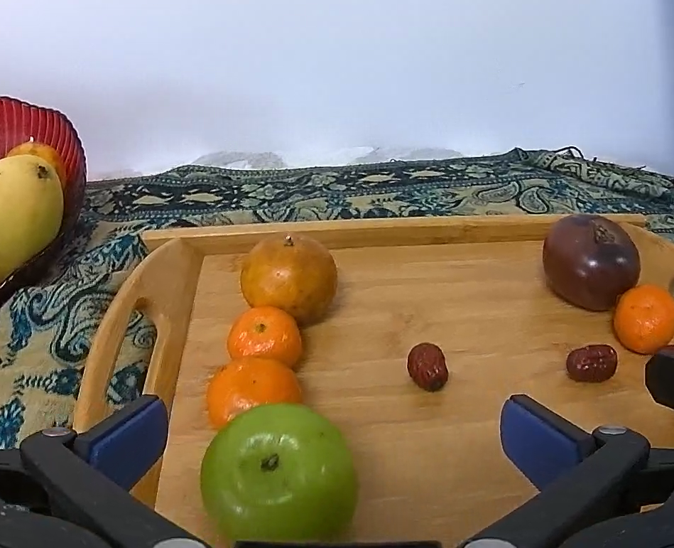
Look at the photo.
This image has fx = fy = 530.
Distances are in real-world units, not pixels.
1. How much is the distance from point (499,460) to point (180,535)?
roughly 19.1 centimeters
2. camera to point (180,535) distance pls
roughly 6.3 centimeters
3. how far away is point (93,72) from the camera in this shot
roughly 50.4 centimeters
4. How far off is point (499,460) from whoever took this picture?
roughly 22.2 centimeters
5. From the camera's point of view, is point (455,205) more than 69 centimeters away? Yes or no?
no
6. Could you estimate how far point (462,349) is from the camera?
roughly 28.1 centimeters
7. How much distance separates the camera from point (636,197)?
roughly 45.9 centimeters
